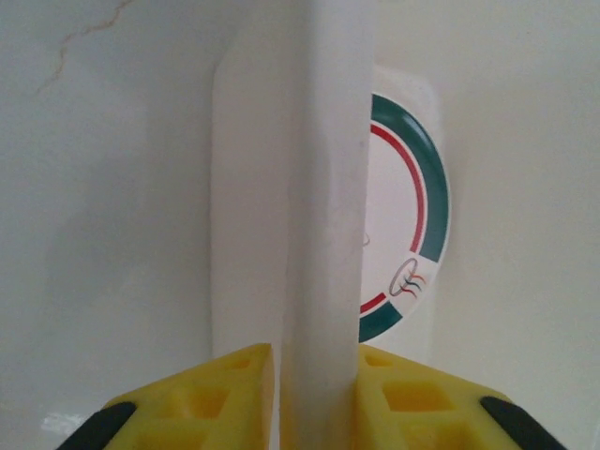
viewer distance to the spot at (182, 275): 23 centimeters
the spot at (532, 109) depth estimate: 36 centimeters
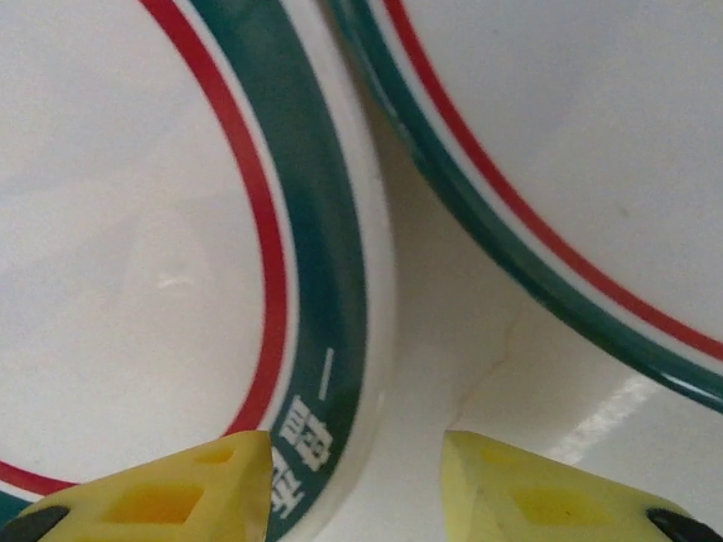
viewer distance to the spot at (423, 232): 8 centimeters
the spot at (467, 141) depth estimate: 7 centimeters
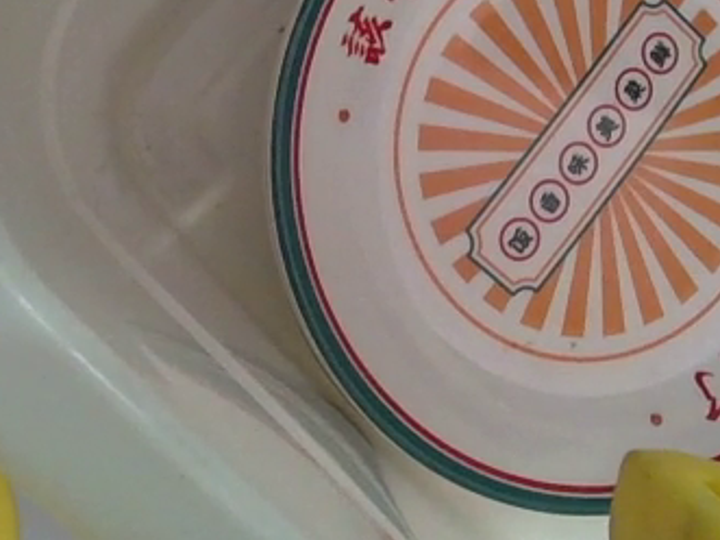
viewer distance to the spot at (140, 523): 8 centimeters
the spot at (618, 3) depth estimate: 23 centimeters
